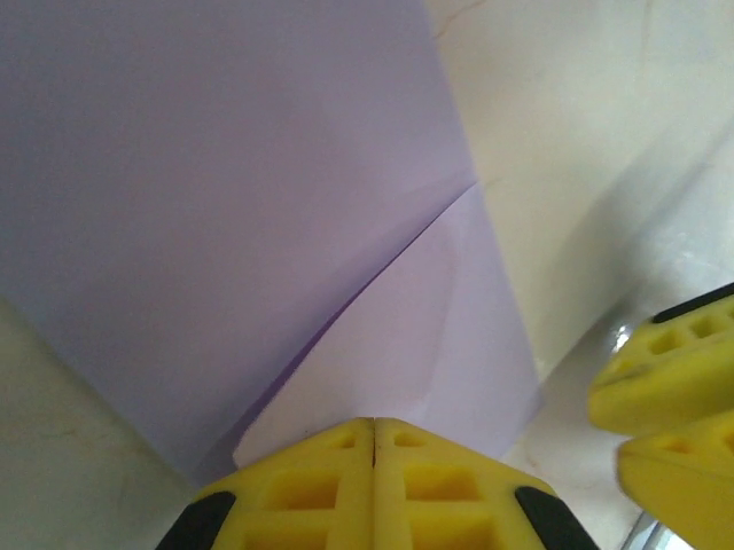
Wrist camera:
> What's farther from the viewpoint: point [52, 446] or point [293, 339]?
point [293, 339]
> which one closer to camera, point [561, 101] or point [122, 26]?
point [122, 26]
> Point [225, 118] nearer to the lens than point [438, 431]? Reply YES or NO.
YES
> In this image, is point [237, 314] over 6 centimeters away from the camera? Reply YES or NO.
YES
> Could you work out the distance between point [561, 101] and point [438, 431]?
11 centimeters
> How far is point [52, 446] located from point [293, 339]?
5 centimeters
